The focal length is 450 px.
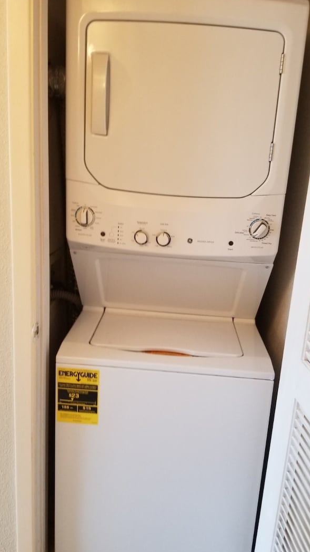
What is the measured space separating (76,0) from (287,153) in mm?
681

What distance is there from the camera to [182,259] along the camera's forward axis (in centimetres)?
134

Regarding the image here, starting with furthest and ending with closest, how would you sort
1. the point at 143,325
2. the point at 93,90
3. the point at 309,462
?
the point at 143,325 > the point at 93,90 > the point at 309,462

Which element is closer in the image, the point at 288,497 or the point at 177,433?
the point at 288,497

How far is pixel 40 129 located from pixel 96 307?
63cm

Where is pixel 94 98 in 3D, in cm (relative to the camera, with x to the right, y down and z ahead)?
(-16, -47, 118)

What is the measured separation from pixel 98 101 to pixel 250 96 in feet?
1.33

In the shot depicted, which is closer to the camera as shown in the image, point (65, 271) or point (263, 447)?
point (263, 447)

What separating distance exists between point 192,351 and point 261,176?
53 cm

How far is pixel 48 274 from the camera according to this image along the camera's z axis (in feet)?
4.05

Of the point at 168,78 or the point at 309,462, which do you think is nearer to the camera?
the point at 309,462

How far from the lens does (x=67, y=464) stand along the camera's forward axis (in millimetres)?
1303

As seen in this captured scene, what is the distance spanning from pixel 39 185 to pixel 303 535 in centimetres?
101

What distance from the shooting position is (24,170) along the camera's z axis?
1.07m

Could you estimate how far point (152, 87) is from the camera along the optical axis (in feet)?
3.88

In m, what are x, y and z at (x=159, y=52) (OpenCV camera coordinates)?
(0.01, -0.58, 1.16)

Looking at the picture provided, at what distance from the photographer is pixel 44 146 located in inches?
44.0

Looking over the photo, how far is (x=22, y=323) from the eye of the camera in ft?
3.78

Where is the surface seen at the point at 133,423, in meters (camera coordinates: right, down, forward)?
(-0.06, 0.41, 1.25)

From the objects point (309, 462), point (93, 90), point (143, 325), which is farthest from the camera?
point (143, 325)

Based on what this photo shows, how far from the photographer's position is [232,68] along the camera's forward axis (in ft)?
3.84

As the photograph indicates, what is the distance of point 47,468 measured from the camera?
1390mm

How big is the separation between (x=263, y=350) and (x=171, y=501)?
1.71ft
